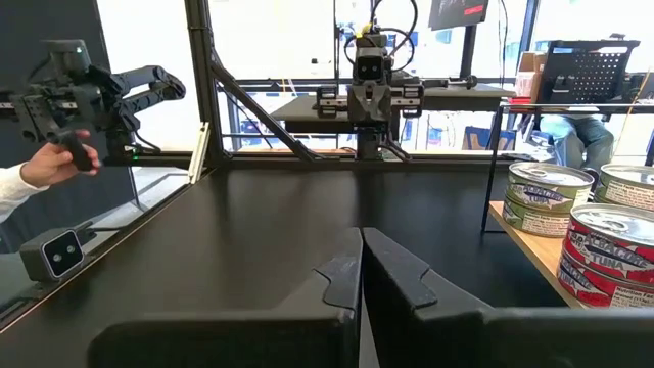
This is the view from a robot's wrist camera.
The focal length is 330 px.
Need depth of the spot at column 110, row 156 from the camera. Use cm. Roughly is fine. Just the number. 80
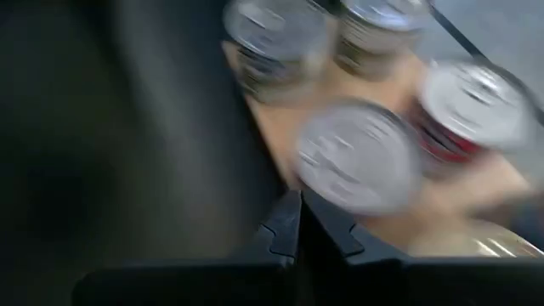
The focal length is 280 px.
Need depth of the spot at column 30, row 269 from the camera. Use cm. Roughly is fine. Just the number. 24
